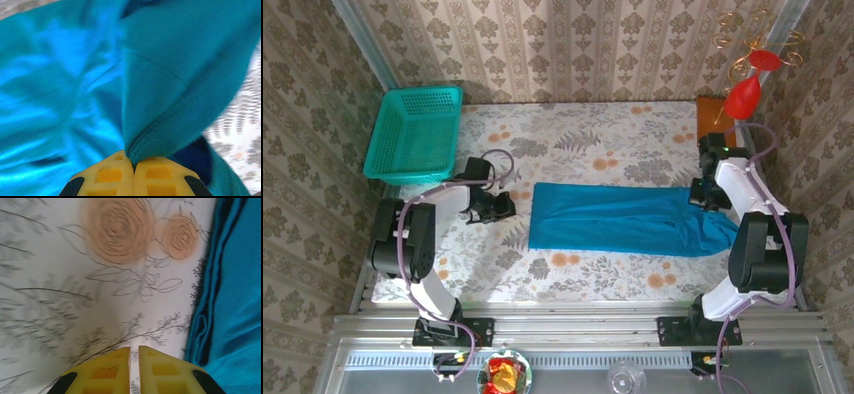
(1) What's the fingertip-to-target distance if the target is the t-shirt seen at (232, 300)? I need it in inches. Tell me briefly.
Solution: 3.7 in.
